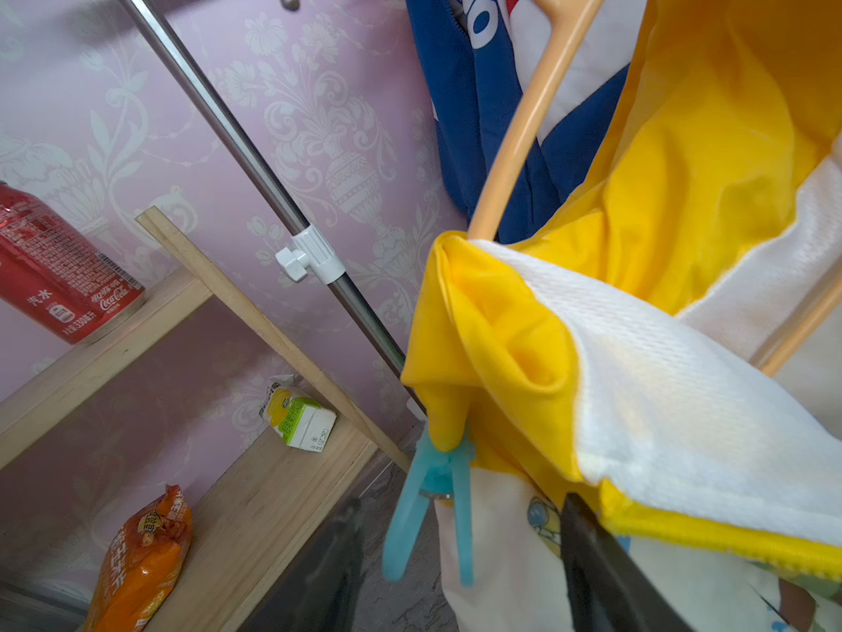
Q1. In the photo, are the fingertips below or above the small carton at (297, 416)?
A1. In the photo, the fingertips are below the small carton at (297, 416).

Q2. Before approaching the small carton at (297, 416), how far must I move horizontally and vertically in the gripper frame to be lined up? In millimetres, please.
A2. In the gripper frame, pointing the fingers straight at the small carton at (297, 416) calls for a shift of 180 mm left and 182 mm down.

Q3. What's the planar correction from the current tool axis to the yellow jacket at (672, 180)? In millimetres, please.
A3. To center the yellow jacket at (672, 180) on the tool axis, the gripper moves 89 mm right and 66 mm up.

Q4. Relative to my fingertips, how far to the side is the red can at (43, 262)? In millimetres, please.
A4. Something like 310 mm left.

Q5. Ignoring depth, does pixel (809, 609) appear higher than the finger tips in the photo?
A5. No.

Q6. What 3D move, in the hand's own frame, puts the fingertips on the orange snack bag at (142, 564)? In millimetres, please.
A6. The gripper should go 303 mm left, 263 mm down and 135 mm forward.

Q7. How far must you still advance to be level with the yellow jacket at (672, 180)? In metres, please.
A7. 0.095 m along the approach axis.

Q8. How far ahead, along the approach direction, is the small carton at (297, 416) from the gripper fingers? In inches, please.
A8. Still 9.2 in.

